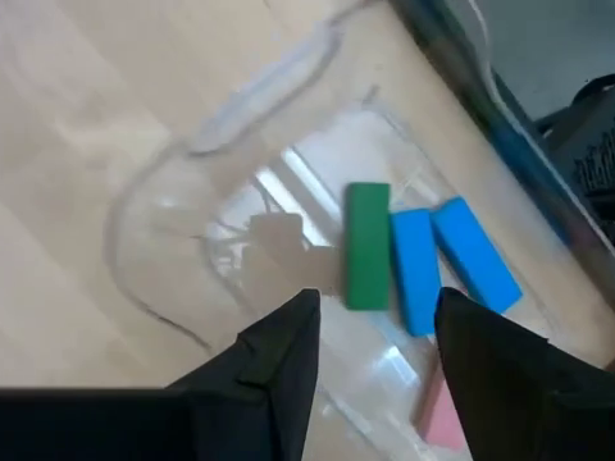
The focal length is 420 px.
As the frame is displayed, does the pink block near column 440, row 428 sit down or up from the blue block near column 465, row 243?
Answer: down
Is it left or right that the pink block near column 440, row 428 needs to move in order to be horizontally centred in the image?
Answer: left
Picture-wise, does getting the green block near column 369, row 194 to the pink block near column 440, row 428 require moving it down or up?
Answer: down
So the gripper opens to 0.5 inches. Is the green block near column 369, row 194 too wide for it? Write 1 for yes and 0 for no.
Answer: 1
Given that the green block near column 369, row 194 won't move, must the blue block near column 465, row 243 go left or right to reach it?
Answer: left
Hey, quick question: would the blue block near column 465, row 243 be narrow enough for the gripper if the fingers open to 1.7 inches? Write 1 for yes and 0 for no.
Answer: 1
